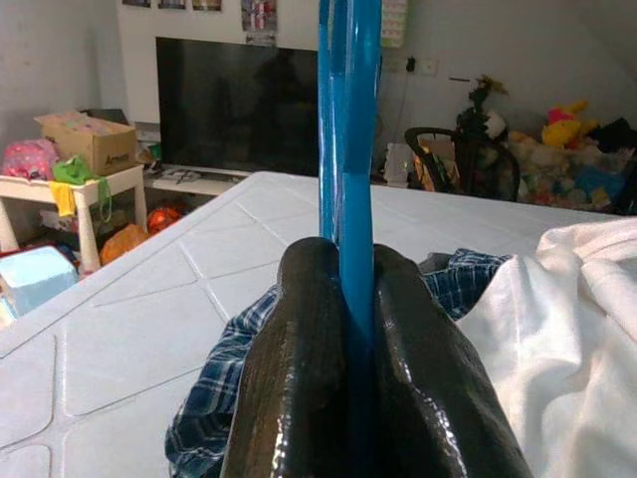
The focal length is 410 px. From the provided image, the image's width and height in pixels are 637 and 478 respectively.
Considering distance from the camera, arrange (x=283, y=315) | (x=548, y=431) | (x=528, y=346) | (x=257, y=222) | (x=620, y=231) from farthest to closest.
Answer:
(x=257, y=222) > (x=620, y=231) > (x=528, y=346) > (x=548, y=431) > (x=283, y=315)

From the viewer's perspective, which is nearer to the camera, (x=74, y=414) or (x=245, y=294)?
(x=74, y=414)

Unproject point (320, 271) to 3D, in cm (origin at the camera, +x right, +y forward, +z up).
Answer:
(0.0, 7.7, -0.6)

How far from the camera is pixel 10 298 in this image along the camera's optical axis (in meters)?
1.387

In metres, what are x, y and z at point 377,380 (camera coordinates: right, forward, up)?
(0.009, 0.065, -0.023)

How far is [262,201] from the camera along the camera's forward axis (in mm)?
648

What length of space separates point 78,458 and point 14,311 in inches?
60.09

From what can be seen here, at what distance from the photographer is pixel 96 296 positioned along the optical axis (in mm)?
342

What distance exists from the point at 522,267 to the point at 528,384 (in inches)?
3.10

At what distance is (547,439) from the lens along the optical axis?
0.168 m

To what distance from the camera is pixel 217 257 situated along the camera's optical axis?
43.5 cm

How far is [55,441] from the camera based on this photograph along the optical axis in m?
0.210

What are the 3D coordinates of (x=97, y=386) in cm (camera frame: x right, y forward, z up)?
(-13.9, 24.8, -9.2)

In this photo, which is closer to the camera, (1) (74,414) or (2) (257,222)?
(1) (74,414)

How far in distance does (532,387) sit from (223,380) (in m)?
0.148

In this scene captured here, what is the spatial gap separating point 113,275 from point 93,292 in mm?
34

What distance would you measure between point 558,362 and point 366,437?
0.565 ft

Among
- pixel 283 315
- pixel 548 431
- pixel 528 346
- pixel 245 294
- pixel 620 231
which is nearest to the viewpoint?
pixel 283 315

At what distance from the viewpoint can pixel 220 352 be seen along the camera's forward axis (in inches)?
9.51

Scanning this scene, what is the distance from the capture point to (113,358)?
0.273 meters

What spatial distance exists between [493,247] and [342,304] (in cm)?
52.5

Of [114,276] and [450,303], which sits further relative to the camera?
[114,276]

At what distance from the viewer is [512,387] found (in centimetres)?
18.9
